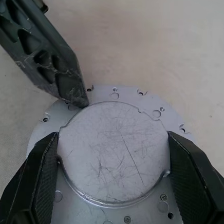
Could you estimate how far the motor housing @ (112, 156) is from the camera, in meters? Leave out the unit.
0.097
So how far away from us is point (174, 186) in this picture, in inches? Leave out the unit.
3.6
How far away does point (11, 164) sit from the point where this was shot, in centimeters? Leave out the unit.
12.4
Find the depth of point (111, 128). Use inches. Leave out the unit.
4.1
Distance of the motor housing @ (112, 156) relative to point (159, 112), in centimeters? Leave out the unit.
3.9
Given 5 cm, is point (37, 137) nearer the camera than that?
no
